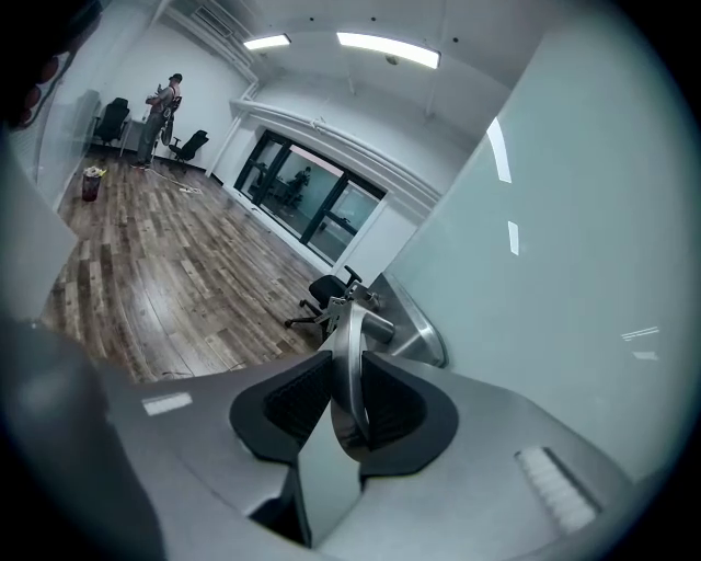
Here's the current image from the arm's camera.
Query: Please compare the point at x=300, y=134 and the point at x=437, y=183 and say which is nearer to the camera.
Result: Should be the point at x=437, y=183.
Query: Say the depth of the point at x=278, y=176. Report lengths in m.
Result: Looks like 3.03 meters.
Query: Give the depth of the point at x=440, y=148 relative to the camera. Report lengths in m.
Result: It's about 2.00 meters away.
